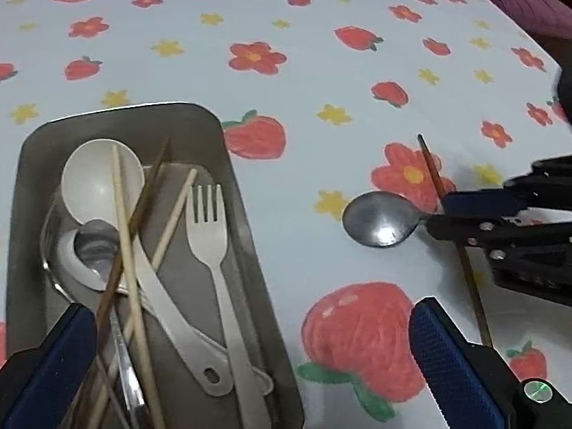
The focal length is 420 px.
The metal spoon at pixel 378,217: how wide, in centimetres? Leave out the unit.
4.5

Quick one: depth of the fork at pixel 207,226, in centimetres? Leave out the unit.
25.5

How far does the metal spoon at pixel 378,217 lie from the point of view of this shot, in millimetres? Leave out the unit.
274

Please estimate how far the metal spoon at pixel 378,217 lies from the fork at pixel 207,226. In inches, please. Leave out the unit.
4.5

